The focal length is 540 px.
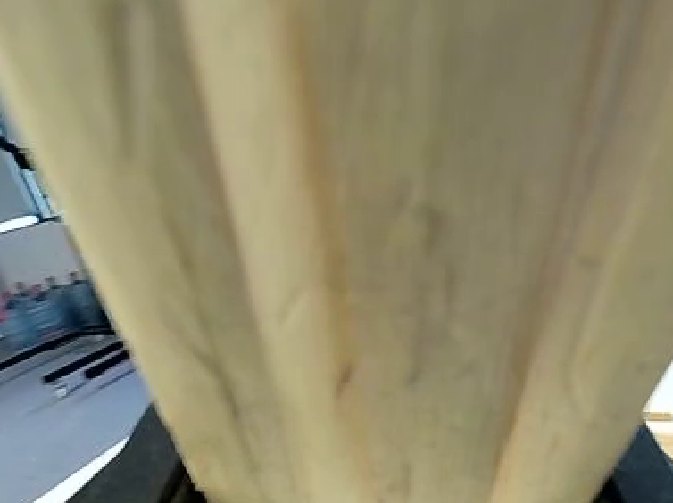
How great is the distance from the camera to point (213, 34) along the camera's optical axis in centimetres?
3.6

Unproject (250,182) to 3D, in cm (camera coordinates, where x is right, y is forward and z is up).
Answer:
(-0.6, 4.0, 0.5)

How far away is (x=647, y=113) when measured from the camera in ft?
0.11

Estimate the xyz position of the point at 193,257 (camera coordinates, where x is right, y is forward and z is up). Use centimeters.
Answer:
(-1.1, 4.4, -0.1)

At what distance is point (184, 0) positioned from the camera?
3.6cm

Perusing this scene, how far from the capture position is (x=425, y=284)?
0.136ft

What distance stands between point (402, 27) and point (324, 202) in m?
0.01

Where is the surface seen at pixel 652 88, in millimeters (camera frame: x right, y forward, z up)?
(20, 34, 10)

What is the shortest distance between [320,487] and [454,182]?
3.5 centimetres

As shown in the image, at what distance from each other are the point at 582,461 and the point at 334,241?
0.112 ft

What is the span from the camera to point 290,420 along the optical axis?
0.165ft

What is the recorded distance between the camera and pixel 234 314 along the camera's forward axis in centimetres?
4.6

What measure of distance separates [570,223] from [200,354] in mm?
33

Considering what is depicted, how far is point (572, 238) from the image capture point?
0.127 feet

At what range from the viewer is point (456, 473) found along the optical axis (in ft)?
0.17

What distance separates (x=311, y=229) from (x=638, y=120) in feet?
0.08

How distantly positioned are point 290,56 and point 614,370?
0.04m

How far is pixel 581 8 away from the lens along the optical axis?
0.03m
